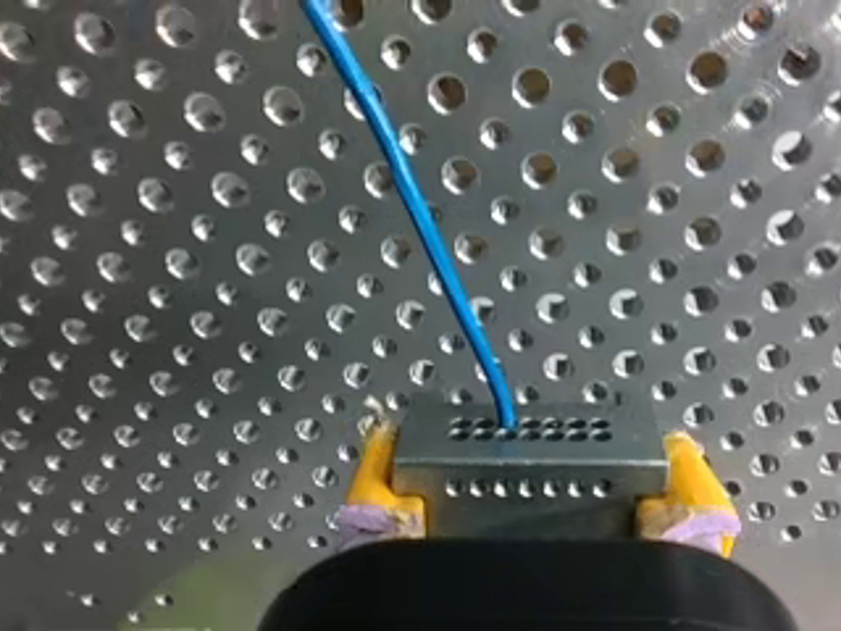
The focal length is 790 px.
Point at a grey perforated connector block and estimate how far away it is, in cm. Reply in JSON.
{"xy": [550, 479], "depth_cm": 11.5}
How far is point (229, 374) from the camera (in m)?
0.240
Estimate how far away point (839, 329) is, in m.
0.214
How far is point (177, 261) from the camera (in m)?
0.218
